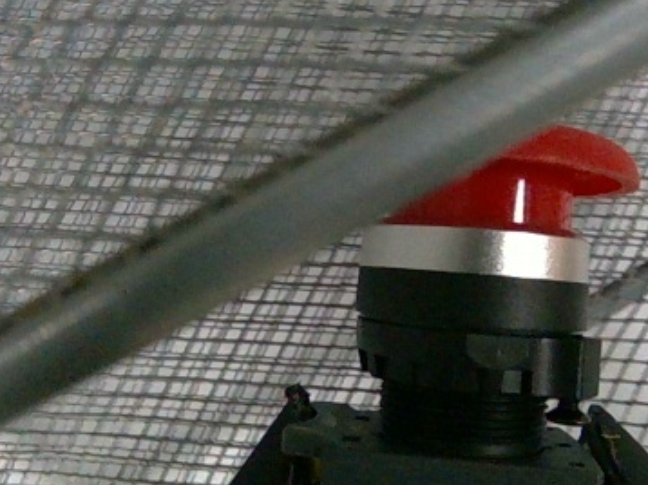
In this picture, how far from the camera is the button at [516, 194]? about 8.0 centimetres
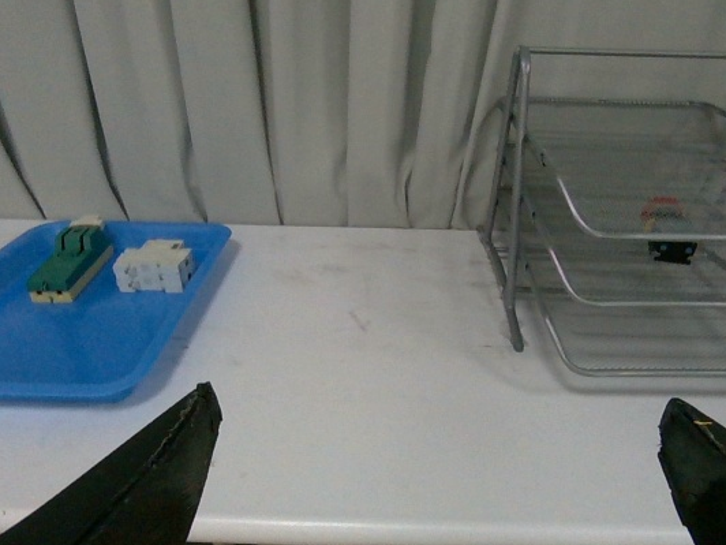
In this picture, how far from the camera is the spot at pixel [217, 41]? about 61.7 centimetres
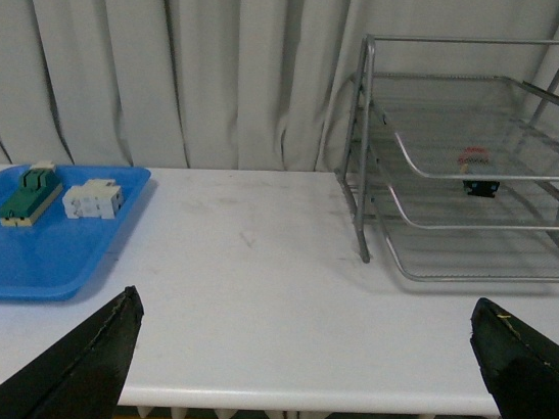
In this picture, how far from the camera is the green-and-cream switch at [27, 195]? about 59.3 centimetres
